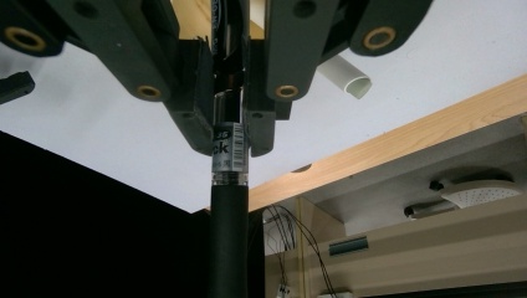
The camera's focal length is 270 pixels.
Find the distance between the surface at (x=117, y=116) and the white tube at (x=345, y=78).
30.7 cm

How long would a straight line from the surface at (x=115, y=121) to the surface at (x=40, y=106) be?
8.7 cm

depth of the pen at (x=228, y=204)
8.3 cm

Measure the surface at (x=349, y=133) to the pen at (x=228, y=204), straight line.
30.1 cm

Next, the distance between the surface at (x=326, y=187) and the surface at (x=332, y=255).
39.2 cm

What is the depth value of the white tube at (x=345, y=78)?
13.0 cm

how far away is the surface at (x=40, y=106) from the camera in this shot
32.8 cm

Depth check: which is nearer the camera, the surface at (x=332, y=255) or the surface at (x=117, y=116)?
the surface at (x=117, y=116)

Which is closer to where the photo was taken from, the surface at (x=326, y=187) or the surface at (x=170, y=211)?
the surface at (x=170, y=211)

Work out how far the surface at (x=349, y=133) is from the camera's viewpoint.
35.4 cm

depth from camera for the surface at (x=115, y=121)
34.8 cm

